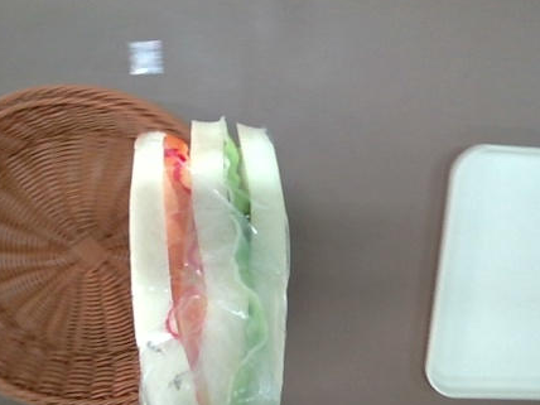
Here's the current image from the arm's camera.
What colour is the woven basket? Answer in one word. Brown
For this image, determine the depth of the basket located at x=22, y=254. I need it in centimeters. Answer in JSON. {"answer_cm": 45.1}
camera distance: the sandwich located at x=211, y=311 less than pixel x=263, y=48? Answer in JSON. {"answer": true}
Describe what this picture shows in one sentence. A sandwich in clear wrapping is in front of a round woven basket, with a pale tray off to the right and a small shiny square near the top left.
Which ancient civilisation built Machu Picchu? The Inca
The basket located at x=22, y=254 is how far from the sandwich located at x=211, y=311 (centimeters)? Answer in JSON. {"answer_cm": 40.4}
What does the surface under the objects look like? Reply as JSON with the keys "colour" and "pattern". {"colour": "greyish brown", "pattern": "plain"}
